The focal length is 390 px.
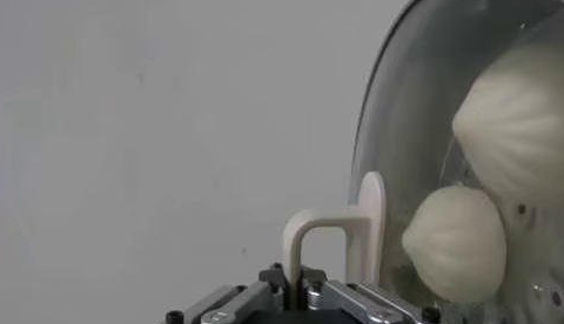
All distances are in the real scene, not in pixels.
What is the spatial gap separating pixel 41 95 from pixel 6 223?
0.183 meters

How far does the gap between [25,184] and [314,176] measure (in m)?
0.391

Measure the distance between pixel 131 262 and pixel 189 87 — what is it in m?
0.249

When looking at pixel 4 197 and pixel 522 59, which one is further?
pixel 4 197

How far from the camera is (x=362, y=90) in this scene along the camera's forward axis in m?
0.503

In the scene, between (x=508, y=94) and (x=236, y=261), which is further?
(x=236, y=261)

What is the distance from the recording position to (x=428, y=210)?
10.22 inches

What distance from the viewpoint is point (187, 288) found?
1.696 feet

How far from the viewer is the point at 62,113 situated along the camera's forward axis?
19.77 inches

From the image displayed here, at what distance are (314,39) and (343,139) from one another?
0.132 metres

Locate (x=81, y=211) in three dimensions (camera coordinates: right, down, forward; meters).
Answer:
(-0.272, 0.068, 0.510)

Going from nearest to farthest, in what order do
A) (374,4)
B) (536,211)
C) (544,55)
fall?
(544,55), (536,211), (374,4)

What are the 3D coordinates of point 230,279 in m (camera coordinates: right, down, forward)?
(-0.070, 0.161, 0.518)

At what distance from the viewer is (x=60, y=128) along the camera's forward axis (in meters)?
0.503

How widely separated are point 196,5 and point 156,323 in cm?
42.6

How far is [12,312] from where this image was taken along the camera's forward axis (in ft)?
1.701

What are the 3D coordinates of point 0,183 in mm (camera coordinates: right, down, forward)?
(-384, 29, 509)

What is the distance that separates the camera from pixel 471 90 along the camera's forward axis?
0.643ft

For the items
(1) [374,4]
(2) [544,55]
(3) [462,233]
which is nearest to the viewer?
(2) [544,55]

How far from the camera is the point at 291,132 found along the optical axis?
507 millimetres

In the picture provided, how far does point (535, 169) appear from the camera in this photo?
0.174 meters

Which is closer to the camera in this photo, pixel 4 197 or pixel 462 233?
pixel 462 233

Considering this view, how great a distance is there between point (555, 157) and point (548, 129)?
13 mm
